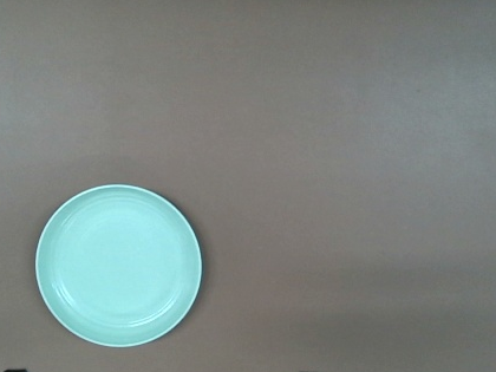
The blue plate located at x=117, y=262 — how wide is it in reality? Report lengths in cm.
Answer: about 20.0cm
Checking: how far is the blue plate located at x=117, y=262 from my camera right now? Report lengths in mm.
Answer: about 569mm
